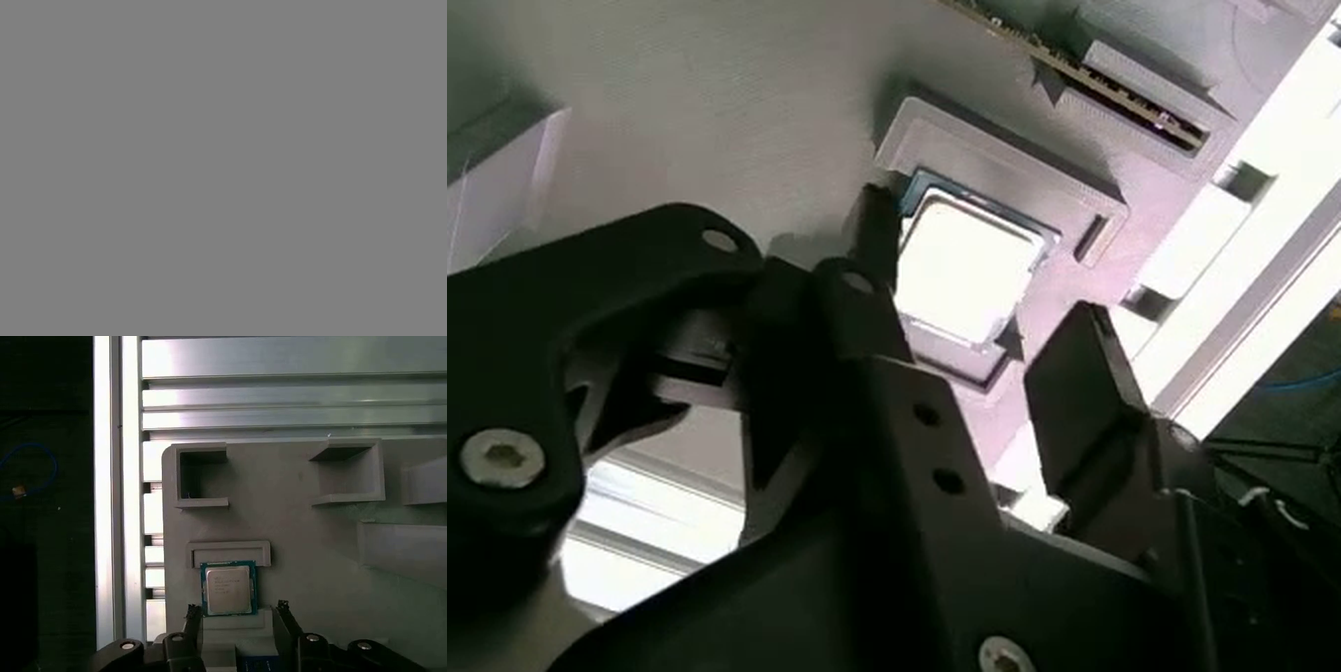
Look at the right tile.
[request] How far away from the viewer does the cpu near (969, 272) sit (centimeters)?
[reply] about 18.5cm
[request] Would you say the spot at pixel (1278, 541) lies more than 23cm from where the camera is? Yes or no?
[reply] no
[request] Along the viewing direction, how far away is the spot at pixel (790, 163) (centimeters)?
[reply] about 18.7cm
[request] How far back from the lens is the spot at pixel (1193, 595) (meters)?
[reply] about 0.081m
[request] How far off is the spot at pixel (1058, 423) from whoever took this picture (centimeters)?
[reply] about 14.2cm
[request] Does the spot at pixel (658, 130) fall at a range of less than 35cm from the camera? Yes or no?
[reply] yes
